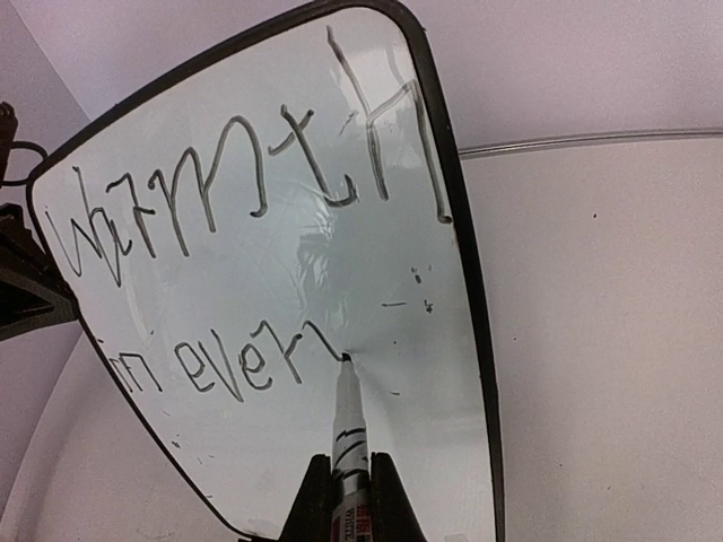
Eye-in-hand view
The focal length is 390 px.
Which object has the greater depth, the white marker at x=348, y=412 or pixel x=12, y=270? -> pixel x=12, y=270
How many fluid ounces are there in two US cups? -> Two US cups equal 16 US fluid ounces.
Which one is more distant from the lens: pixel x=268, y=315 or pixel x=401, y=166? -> pixel x=268, y=315
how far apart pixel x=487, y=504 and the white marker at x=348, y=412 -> 12.7 cm
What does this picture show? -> A black gripper holds a marker against a black-edged whiteboard that has dark handwriting on it.
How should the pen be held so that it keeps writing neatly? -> Firmly, with light pressure on the tip.
